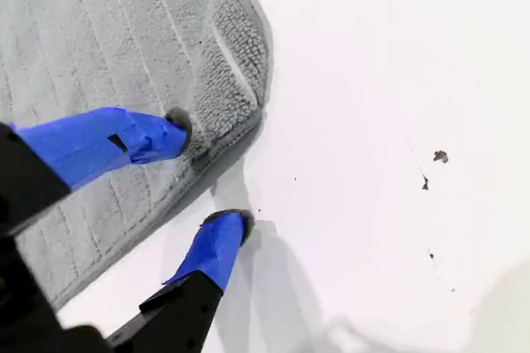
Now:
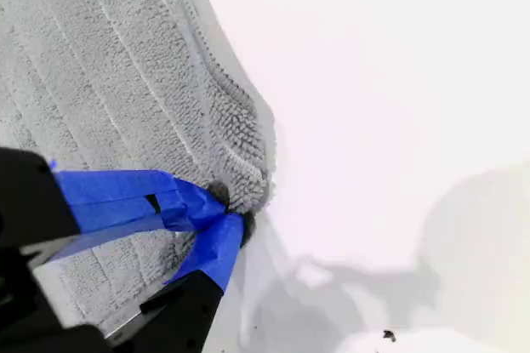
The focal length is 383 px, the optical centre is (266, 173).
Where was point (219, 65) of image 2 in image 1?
out of view
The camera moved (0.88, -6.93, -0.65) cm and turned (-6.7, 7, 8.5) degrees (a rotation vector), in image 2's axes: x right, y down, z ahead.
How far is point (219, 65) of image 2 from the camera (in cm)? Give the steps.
Same point in image 1: out of view, so can't triangulate
Depth: about 14.1 cm
